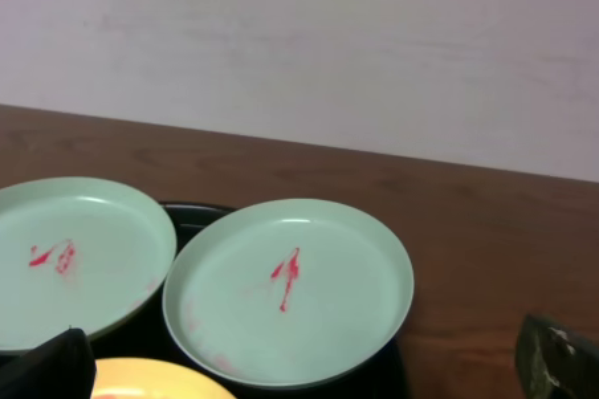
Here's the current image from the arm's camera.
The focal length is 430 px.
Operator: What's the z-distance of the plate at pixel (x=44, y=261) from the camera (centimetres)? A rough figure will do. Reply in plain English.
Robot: Its depth is about 33 centimetres.
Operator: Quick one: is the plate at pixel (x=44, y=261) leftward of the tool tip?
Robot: Yes
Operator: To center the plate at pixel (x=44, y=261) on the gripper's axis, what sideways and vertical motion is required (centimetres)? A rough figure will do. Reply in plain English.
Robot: Go 20 centimetres to the left and 11 centimetres down.
